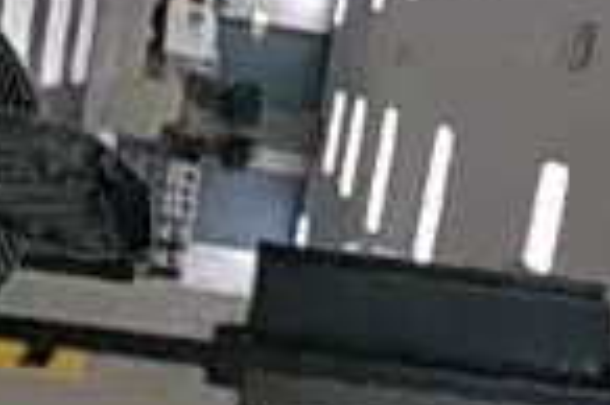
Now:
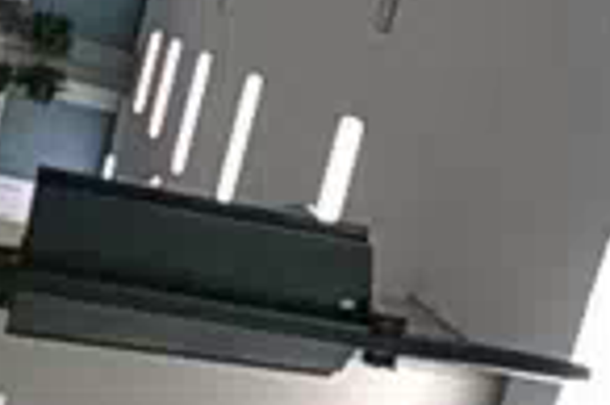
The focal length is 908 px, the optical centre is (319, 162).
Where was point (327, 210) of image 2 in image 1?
[537, 264]
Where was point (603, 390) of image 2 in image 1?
out of view
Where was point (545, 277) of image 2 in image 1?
out of view
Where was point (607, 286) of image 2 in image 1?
out of view
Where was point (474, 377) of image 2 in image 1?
out of view
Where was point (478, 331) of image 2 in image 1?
out of view
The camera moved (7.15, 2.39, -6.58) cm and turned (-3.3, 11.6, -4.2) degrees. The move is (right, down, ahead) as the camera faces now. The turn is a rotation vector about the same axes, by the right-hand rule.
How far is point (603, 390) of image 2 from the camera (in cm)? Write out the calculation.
Match in image 1: out of view, so can't triangulate
Depth ≈ 238.3 cm
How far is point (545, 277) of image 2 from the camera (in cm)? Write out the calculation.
Match in image 1: out of view, so can't triangulate
Depth ≈ 275.1 cm
